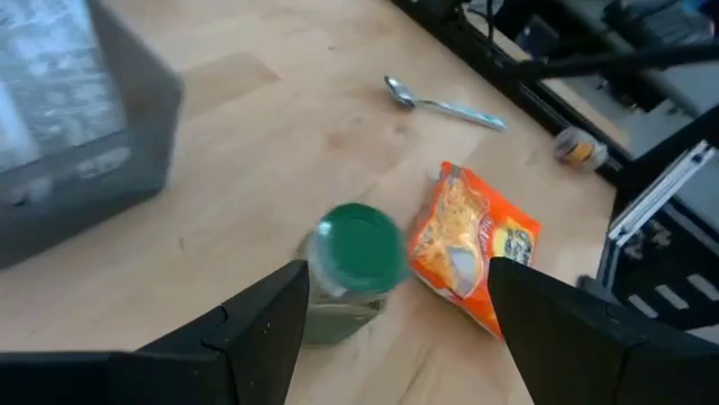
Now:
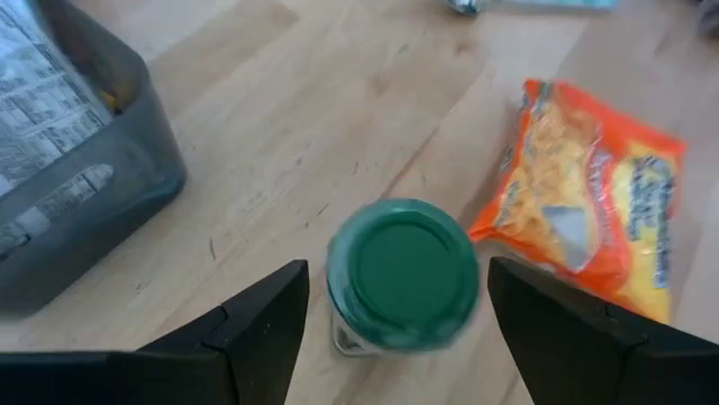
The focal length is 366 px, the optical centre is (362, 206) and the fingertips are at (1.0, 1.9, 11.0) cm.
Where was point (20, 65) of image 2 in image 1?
[74, 61]
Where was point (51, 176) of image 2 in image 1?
[73, 155]
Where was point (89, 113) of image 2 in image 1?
[111, 108]
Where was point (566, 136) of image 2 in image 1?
[466, 203]
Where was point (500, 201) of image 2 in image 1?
[418, 238]
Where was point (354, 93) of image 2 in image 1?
[314, 144]
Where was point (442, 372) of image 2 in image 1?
[362, 363]
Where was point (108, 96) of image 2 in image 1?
[129, 100]
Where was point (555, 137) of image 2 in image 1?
[458, 202]
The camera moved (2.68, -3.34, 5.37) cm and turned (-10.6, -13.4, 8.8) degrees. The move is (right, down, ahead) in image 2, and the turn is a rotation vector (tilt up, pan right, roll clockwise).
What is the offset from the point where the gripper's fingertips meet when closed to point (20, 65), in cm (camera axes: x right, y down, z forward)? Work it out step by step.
Same point in image 1: (74, 61)
Lens distortion: small
Corrected for the turn = (74, 61) rotated by (10.6, 13.4, -8.8) degrees = (156, 43)
Disparity in x = 156 − 20 = 136 px
Pixels from centre = 156 − 362 = -206 px
Depth = (focal length × move right − pixels from centre × move ahead) / disparity = (366 × 2.68 − (-206) × 5.37) / 136 = (980.88 − (-1106.22)) / 136 = 2087.1 / 136 = 15.3 cm
Right of the camera ≈ -14.5 cm
Down from the camera ≈ -6.0 cm
Offset = (right, down, depth) − fingertips = (-14.5, -6.0, 15.3) − (1.0, 1.9, 11.0) = (-15.5, -7.9, 4.3) cm
Between the fingers? no
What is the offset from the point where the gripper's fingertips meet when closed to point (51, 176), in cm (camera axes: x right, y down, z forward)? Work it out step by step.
Same point in image 1: (73, 155)
Lens distortion: small
Corrected for the turn = (73, 155) rotated by (10.6, 13.4, -8.8) degrees = (177, 130)
Disparity in x = 177 − 51 = 126 px
Pixels from centre = 177 − 362 = -185 px
Depth = (focal length × move right − pixels from centre × move ahead) / disparity = (366 × 2.68 − (-185) × 5.37) / 126 = (980.88 − (-993.45)) / 126 = 1974.33 / 126 = 15.7 cm
Right of the camera ≈ -13.6 cm
Down from the camera ≈ -1.3 cm
Offset = (right, down, depth) − fingertips = (-13.6, -1.3, 15.7) − (1.0, 1.9, 11.0) = (-14.6, -3.2, 4.7) cm
Between the fingers? no
